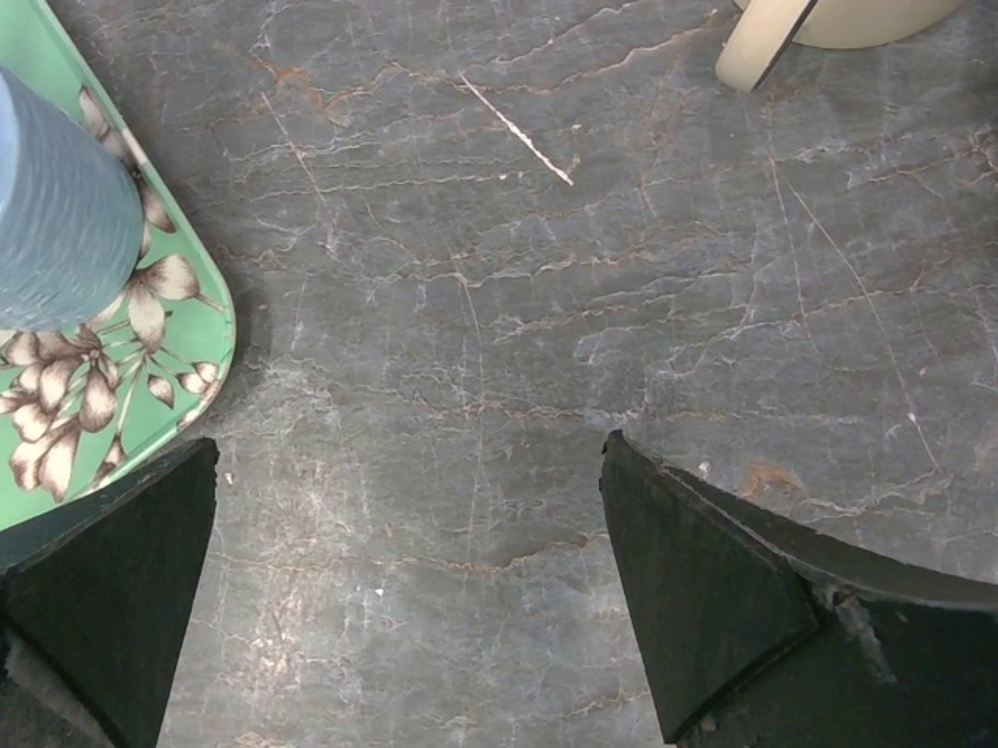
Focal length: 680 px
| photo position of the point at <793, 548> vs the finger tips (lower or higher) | Lower. |
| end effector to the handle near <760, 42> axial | 11 centimeters. |
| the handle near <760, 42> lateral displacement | 10 centimeters right. |
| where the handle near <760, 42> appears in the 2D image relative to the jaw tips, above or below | Above. |
